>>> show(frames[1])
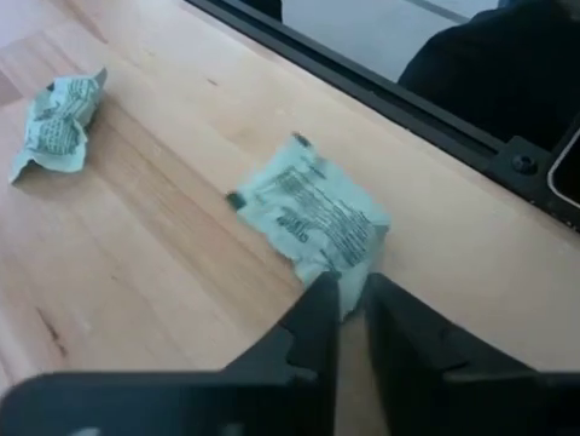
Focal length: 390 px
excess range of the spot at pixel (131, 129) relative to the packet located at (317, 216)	5 centimeters
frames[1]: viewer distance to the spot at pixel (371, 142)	15 centimeters
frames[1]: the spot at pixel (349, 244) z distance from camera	10 centimeters
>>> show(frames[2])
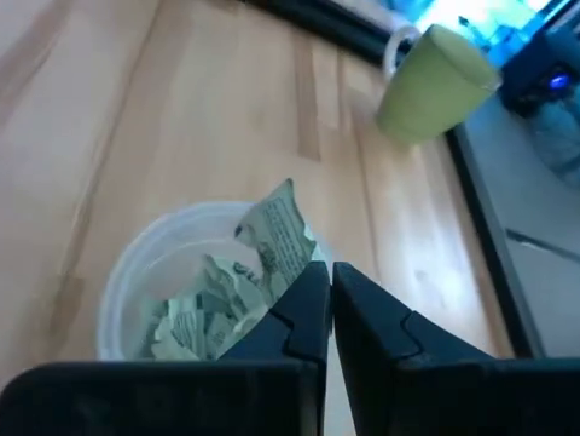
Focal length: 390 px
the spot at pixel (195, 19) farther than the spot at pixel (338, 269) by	27 centimeters
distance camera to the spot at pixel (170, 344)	16 centimeters
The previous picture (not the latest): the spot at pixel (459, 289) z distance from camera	11 centimeters
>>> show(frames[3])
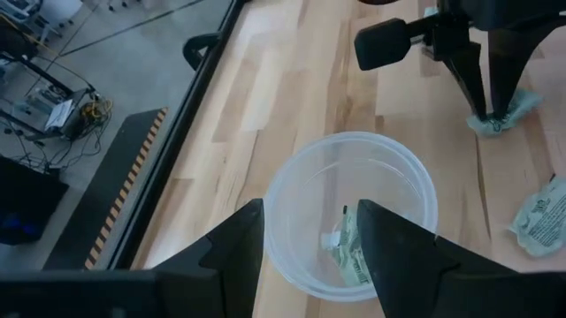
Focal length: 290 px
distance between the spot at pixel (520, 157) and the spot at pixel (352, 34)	25 centimeters
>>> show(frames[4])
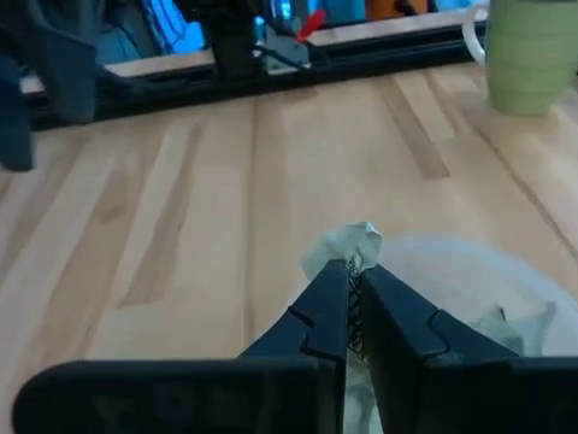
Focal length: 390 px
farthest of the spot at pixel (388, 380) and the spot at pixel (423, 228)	the spot at pixel (423, 228)
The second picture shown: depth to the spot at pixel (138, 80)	30 centimeters
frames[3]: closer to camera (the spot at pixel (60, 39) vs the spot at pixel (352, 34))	the spot at pixel (352, 34)
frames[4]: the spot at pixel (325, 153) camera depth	36 centimeters
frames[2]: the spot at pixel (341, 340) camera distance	9 centimeters
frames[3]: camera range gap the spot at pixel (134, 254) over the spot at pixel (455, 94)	7 centimeters
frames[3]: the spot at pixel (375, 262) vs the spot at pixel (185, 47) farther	the spot at pixel (185, 47)
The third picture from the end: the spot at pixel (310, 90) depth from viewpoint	40 centimeters
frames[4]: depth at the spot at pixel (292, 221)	30 centimeters
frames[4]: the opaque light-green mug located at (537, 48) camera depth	30 centimeters
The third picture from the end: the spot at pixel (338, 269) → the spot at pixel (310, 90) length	33 centimeters
